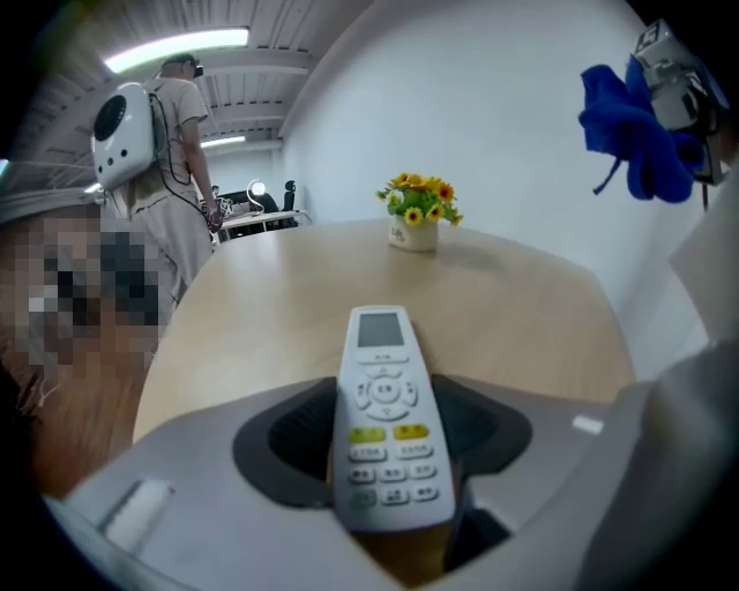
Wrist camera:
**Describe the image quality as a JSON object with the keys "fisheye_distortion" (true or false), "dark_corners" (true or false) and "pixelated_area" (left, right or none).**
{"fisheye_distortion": true, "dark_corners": true, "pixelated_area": "left"}

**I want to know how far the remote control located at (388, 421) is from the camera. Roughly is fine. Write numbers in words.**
Sixty-nine millimetres

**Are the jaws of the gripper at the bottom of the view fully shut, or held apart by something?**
Held apart by an object

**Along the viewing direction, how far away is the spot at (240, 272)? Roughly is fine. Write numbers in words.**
Two hundred eighty-two millimetres

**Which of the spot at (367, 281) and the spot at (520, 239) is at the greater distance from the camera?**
The spot at (520, 239)

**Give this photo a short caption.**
Gripper holding a remote over a table

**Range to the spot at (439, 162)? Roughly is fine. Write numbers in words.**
Seven hundred thirty-one millimetres

